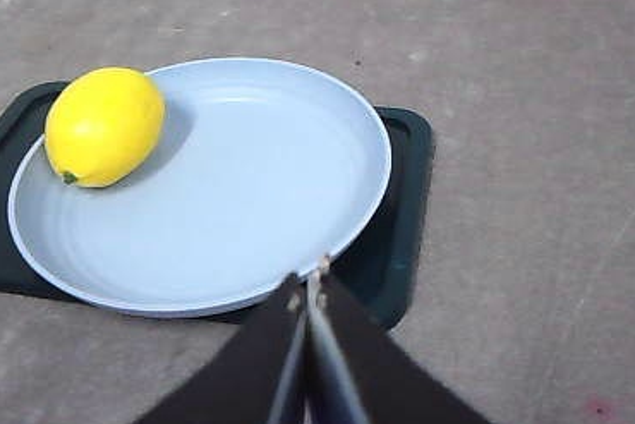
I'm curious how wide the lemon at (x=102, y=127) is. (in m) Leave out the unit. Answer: 0.071
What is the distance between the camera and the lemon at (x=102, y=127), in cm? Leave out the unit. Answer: 40.2
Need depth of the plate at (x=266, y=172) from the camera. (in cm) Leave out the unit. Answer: 43.0
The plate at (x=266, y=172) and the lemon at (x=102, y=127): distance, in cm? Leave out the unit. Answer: 9.2
